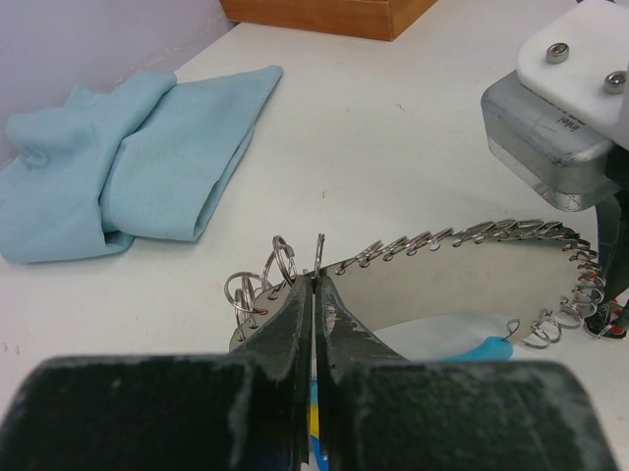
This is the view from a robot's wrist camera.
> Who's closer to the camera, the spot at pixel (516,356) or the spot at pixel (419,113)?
I'd say the spot at pixel (516,356).
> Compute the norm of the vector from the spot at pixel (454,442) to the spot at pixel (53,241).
It comes to 16.4 inches.
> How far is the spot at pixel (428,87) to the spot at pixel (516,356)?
That's roughly 11.6 inches.
